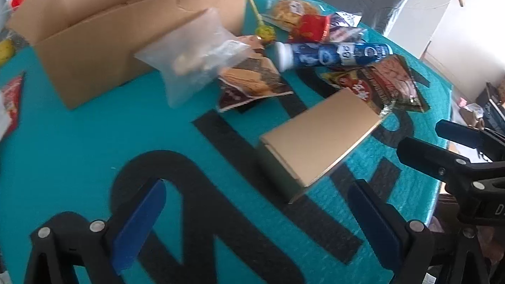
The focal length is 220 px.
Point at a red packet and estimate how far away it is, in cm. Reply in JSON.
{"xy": [311, 29], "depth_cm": 22.6}
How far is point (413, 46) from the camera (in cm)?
125.6
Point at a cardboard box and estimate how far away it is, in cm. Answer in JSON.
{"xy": [304, 148], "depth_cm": 14.0}
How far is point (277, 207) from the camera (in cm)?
15.0
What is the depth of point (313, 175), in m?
0.13
